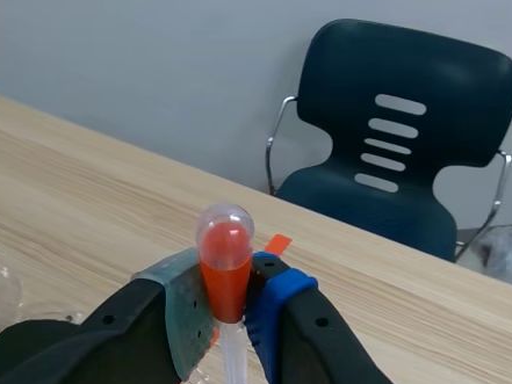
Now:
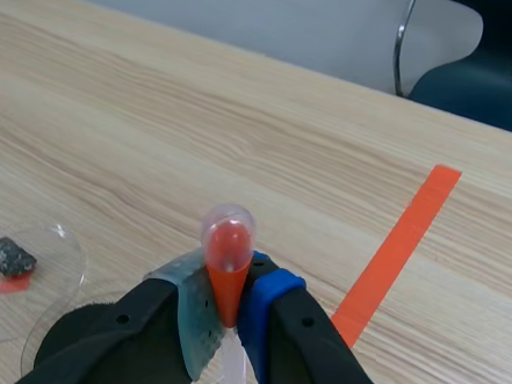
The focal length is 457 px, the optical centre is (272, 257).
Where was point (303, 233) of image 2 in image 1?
hidden
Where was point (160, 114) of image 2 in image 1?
[81, 192]
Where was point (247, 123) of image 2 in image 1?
[148, 202]
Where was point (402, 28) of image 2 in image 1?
[271, 139]
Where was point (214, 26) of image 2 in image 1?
[119, 123]
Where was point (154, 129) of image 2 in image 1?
[76, 202]
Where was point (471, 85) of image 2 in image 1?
[326, 184]
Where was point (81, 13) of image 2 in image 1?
[13, 110]
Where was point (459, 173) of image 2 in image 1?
[289, 239]
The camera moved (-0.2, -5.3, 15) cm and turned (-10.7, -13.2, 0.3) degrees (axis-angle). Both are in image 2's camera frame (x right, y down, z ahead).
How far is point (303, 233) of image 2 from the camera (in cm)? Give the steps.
In image 1: hidden, so can't triangulate
Depth ≈ 31.1 cm
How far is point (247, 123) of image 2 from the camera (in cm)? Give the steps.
In image 1: (148, 202)
Lens distortion: small
Without the rotation = (148, 202) rotated by (10.7, 13.2, -0.3) degrees = (253, 116)
Parallax in y = 116 - 123 = -7 px, too small to triangulate
Depth ≈ 38.7 cm
